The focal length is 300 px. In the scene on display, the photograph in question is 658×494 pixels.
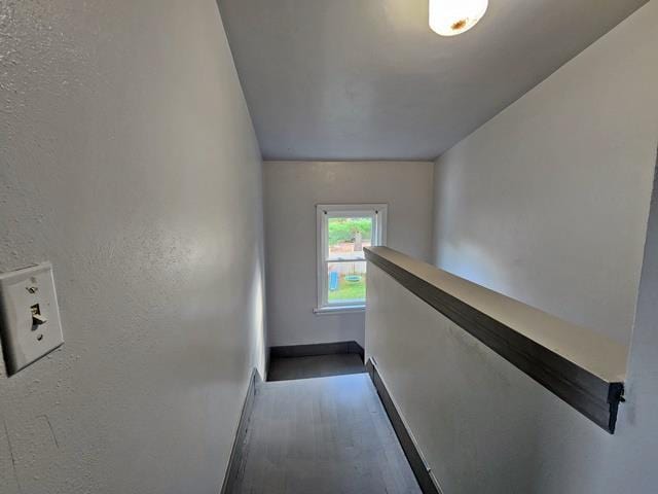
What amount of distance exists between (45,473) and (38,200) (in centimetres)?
34

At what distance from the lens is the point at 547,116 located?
2072 millimetres

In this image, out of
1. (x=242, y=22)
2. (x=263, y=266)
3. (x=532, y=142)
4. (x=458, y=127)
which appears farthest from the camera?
(x=263, y=266)

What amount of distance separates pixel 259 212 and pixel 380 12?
193cm

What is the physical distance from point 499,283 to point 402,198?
5.13 ft

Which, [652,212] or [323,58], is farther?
[323,58]

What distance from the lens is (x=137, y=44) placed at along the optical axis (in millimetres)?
637

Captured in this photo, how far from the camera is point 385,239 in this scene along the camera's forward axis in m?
3.79

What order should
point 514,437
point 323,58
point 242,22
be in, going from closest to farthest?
point 514,437, point 242,22, point 323,58

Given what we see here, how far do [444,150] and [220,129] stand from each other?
2748mm

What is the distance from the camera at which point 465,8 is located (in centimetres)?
124

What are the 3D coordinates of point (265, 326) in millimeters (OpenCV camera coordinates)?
(-729, 919, 3502)

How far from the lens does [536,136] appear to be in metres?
2.18

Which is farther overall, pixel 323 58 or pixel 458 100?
pixel 458 100

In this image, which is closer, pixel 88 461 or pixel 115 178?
pixel 88 461

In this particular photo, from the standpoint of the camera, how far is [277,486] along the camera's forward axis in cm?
147

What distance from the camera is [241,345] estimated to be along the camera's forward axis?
1829 mm

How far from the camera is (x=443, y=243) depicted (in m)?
3.60

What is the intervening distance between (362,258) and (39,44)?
12.0ft

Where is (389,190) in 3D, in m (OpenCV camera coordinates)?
(0.74, -0.69, 3.74)

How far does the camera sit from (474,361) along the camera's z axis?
3.09 feet

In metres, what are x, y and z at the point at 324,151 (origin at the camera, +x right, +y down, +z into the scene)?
(-0.05, -1.02, 3.27)

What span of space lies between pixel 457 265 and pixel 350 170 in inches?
64.3
